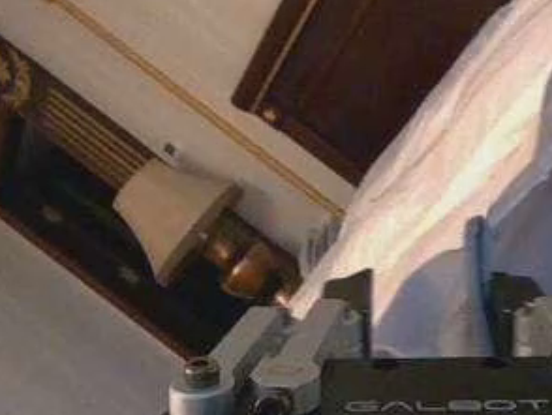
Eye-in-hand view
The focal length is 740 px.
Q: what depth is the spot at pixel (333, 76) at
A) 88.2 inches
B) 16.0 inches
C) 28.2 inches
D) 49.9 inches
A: A
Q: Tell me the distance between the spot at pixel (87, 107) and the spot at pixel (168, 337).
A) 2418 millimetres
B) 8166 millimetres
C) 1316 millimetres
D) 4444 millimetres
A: C
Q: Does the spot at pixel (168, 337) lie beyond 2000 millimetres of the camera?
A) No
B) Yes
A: B
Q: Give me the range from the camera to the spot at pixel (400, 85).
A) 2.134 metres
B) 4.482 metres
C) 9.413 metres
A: A
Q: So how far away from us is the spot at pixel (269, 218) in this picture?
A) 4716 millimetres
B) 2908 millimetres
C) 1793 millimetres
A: B
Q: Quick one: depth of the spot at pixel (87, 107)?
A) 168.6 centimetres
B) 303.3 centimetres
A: B
